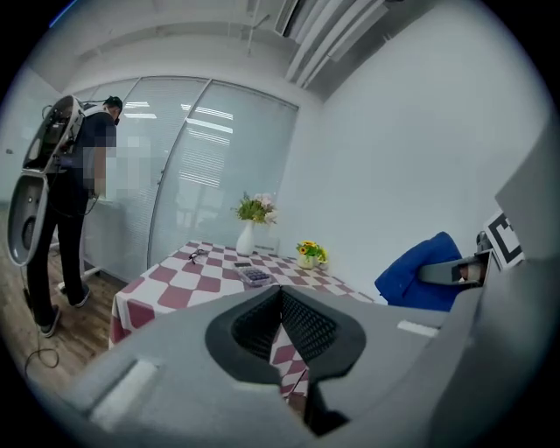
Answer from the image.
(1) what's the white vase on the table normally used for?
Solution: It's normally used to hold and display flowers.
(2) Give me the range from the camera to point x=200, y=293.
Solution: Point x=200, y=293 sits about 27.6 cm away.
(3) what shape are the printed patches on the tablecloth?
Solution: Squares, in a checkered pattern
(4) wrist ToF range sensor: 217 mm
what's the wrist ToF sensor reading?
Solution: The wrist ToF sensor reads 217 mm.
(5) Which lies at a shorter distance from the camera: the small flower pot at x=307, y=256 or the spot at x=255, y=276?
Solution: Closer: the spot at x=255, y=276
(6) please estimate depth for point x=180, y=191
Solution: Its depth is about 99.4 cm.
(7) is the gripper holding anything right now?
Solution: No, nothing held
